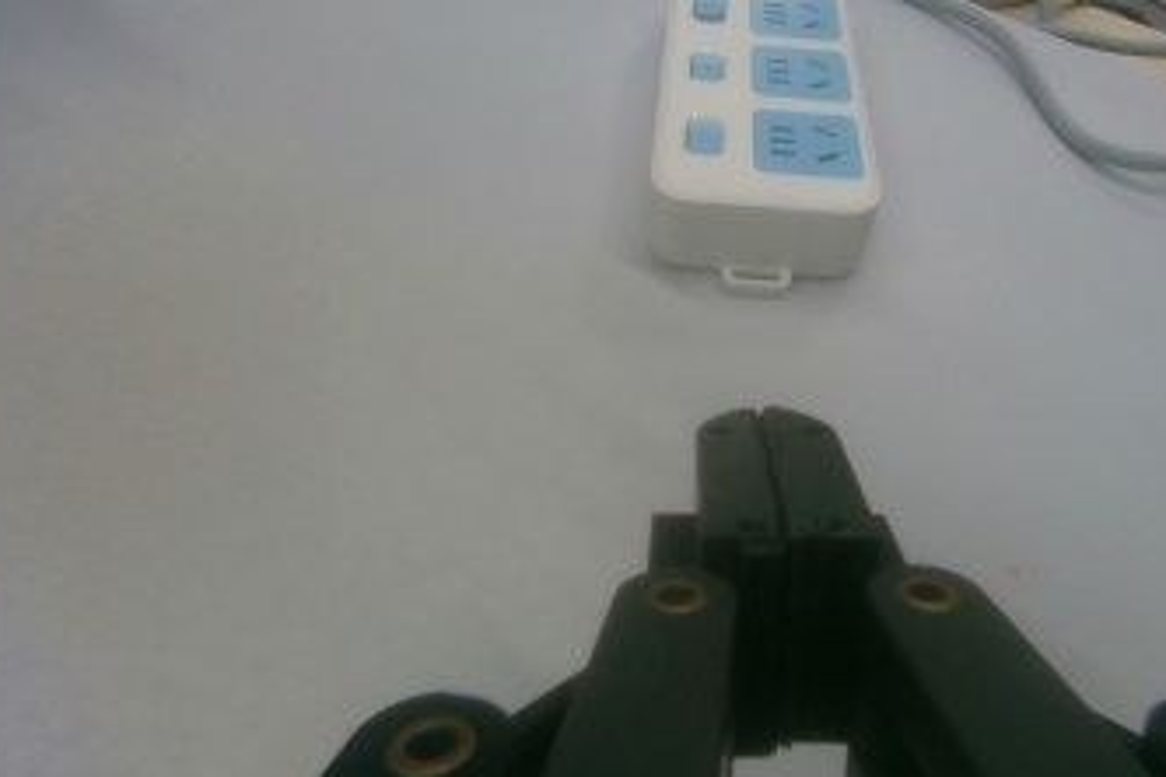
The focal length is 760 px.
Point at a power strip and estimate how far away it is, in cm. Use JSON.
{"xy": [761, 145], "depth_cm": 24.3}
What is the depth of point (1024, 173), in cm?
29.5
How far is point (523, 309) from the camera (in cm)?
23.4
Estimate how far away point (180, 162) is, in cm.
26.4
